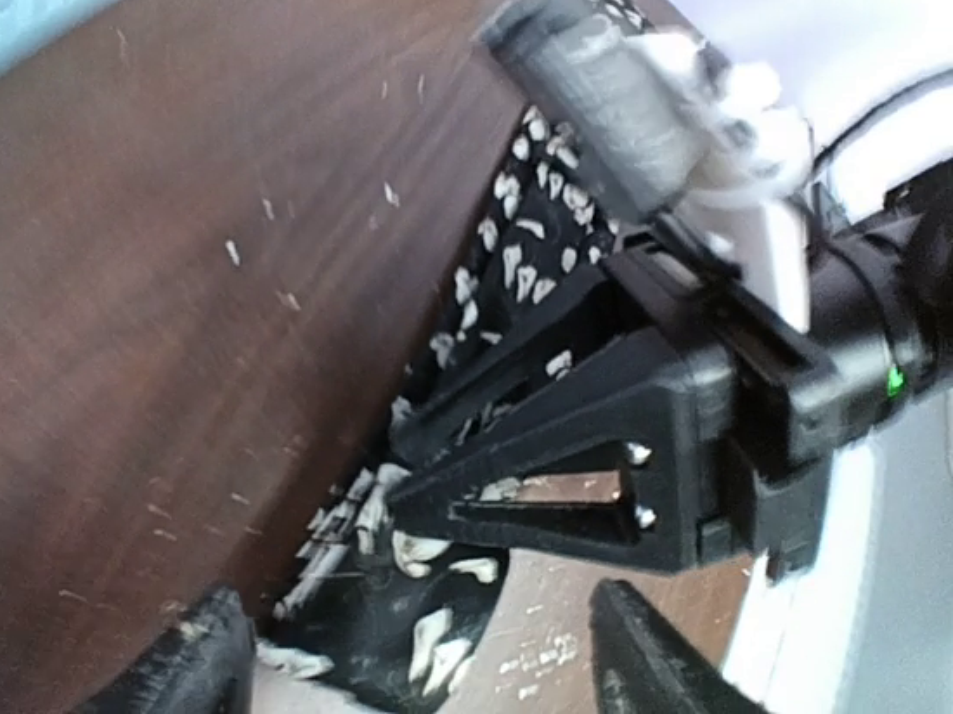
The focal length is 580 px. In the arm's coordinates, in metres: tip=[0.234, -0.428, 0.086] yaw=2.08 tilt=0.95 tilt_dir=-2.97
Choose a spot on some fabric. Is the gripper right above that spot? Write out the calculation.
Fabric: at (385, 617)
Going straight down, the gripper lands at: (342, 599)
Offset right in the picture ≈ 0.010 m
Offset up in the picture ≈ -0.004 m
Picture right, in the arm's axes = (cos(yaw), sin(yaw)) = (cos(2.08), sin(2.08)) = (-0.487, 0.873)
Picture up, in the arm's axes = (-sin(yaw), cos(yaw)) = (-0.873, -0.487)
Move = offset right × picture right + offset up × picture up = 0.010 × (-0.487, 0.873) + (-0.004) × (-0.873, -0.487) = (-0.001, 0.011) m
Goal = tip + move = (0.234, -0.428) + (-0.001, 0.011) = (0.233, -0.417) m
Length of the move = √((-0.001)² + 0.011²) = 0.011 m
Lined up (within 0.02 m)? 0.011 < 0.02, so yes
